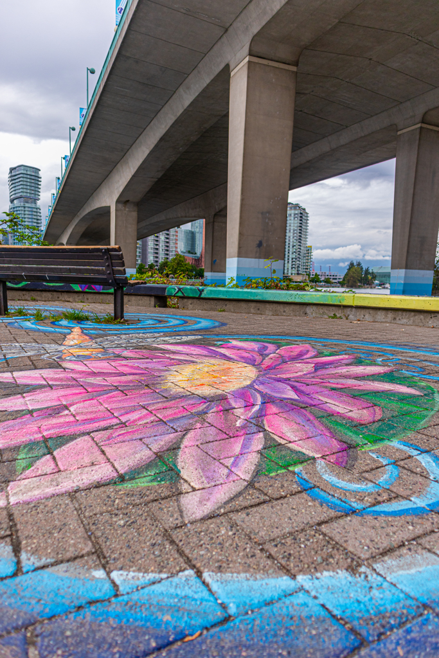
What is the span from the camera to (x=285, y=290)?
11.0 meters

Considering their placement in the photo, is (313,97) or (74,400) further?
(313,97)

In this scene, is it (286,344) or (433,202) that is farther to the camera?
(433,202)

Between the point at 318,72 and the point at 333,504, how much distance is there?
17.8m

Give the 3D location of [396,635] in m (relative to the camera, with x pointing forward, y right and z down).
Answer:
(1.05, 0.47, 0.81)

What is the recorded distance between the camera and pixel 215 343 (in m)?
5.19

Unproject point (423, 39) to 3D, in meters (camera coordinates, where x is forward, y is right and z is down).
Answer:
(13.27, 6.76, -9.60)

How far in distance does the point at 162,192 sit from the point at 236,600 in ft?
126

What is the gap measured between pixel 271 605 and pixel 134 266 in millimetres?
30564

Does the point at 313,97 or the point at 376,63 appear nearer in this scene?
the point at 376,63

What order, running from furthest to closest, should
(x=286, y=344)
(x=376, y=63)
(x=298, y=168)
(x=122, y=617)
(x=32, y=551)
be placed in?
(x=298, y=168) > (x=376, y=63) > (x=286, y=344) > (x=32, y=551) > (x=122, y=617)

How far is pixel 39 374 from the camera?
344 centimetres

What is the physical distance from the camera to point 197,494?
167 centimetres

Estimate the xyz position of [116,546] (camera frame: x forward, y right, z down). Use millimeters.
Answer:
(1354, -348, 736)

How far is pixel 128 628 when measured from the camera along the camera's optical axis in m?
1.06

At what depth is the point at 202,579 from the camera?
1222mm

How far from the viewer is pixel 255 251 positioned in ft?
43.3

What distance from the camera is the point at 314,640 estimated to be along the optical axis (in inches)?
40.7

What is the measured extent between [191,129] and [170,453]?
20.6 meters

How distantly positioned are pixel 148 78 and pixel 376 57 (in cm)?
905

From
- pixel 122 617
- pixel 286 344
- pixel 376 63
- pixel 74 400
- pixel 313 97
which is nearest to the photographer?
pixel 122 617

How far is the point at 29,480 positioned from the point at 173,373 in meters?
1.89

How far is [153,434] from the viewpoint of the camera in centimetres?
225
